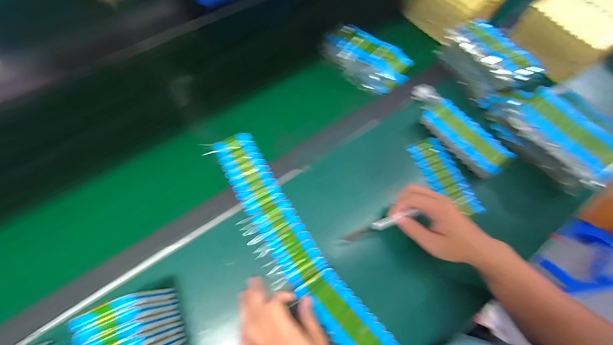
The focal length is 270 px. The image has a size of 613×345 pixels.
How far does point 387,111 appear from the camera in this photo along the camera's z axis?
62.3cm

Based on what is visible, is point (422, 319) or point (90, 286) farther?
point (90, 286)

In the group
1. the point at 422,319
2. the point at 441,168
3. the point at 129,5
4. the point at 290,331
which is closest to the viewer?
the point at 290,331

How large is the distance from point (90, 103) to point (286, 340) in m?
0.701

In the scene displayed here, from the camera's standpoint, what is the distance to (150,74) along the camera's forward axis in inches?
28.06

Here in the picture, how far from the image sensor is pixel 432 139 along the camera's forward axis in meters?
0.532

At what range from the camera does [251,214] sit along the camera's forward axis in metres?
0.453

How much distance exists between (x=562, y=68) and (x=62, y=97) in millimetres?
1147

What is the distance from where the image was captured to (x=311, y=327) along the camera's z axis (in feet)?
1.196

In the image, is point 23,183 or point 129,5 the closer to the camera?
point 23,183

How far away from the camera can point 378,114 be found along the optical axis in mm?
644

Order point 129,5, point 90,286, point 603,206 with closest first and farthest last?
point 90,286
point 129,5
point 603,206

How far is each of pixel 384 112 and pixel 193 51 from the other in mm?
526

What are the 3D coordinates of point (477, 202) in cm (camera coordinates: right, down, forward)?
(30.2, 5.3, 48.0)

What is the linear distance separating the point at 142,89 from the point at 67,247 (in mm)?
406

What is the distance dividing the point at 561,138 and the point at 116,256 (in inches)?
35.83

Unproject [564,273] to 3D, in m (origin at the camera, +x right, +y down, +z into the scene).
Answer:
(0.991, 0.389, 1.044)

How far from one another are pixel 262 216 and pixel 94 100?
21.56 inches

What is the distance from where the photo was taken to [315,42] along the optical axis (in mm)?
684

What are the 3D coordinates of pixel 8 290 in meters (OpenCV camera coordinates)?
(-0.498, 0.197, 0.453)

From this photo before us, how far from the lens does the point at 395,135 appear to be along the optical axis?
64.5 cm

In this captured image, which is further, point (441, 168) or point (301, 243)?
point (441, 168)

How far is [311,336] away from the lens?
353mm
